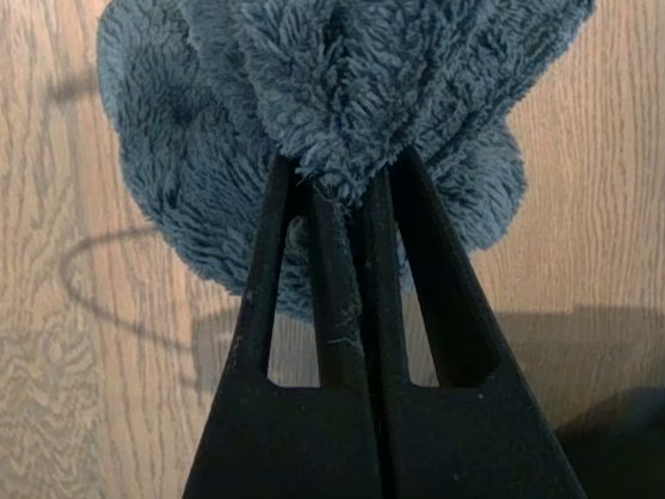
Relative to the camera, the spot at (130,392) sits at a depth of 61.1 cm.
Measured point to point, the spot at (0,78) and the spot at (130,392) are 26.1 cm apart.
The z-distance from the camera to the spot at (645,122) is 52.5 cm.
Comparing the spot at (145,383) and the spot at (611,131), the smaller distance from the camera belongs to the spot at (611,131).
The camera is separated from the spot at (548,256) by 57.0 cm.
Ranking the spot at (568,338) and the spot at (0,78) by depth, the farther comes out as the spot at (568,338).
The vector from the spot at (145,383) to the spot at (548,256) has a length of 31.8 cm.
